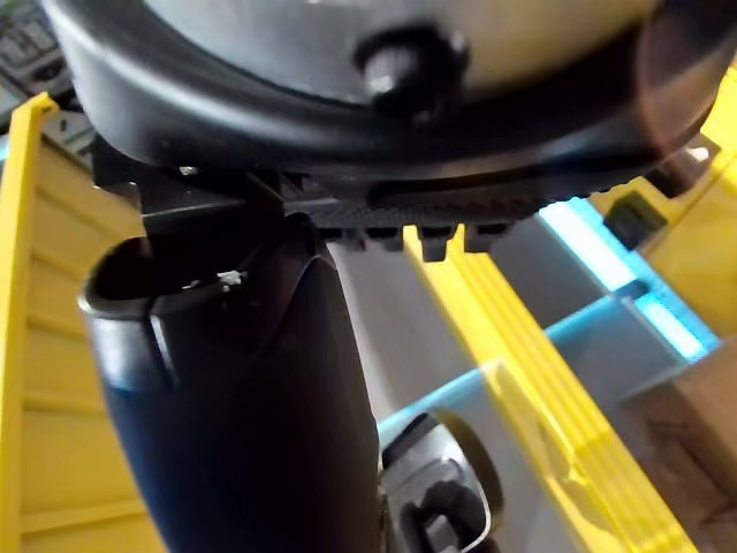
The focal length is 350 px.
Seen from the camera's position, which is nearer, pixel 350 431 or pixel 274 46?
pixel 274 46

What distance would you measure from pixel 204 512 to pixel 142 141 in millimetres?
67

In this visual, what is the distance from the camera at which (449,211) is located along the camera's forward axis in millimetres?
74

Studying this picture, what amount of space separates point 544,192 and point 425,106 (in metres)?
0.029

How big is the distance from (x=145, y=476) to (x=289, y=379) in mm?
31

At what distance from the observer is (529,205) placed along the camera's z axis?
7.2 cm

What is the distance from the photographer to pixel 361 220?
81 mm

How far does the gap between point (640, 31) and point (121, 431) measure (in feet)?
0.332

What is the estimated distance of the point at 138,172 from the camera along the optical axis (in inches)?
2.56

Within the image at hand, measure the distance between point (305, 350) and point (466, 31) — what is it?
5.5 cm

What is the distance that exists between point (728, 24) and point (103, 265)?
10.7 cm

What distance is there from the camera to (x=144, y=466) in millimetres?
60

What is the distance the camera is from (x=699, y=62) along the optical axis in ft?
0.161

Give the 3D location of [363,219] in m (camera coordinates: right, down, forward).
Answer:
(-0.003, -0.014, 0.081)

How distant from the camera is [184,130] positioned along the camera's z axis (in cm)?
5.5

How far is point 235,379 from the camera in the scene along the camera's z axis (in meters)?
0.055

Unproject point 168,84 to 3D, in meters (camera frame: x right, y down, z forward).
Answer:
(-0.031, -0.029, 0.051)

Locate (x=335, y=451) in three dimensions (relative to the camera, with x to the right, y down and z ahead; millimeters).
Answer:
(-8, 35, 72)

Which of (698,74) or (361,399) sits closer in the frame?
(698,74)

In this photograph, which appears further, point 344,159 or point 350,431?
point 350,431

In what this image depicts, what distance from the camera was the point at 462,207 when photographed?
72 millimetres
